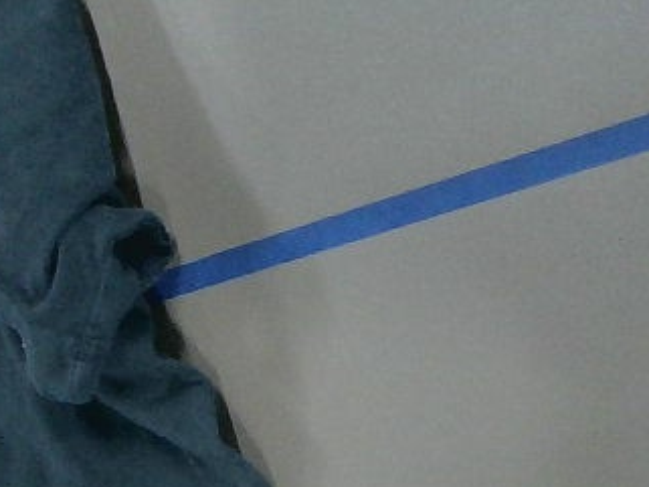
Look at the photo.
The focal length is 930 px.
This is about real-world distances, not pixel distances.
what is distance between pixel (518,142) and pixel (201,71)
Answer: 0.108 metres.
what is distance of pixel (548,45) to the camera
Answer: 0.270 metres.
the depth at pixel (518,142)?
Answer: 0.274 metres.
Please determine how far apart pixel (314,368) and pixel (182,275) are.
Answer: 0.055 metres.
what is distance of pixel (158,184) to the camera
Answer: 0.320 metres.
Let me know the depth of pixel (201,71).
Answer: 0.314 metres.
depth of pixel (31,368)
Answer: 0.296 metres.
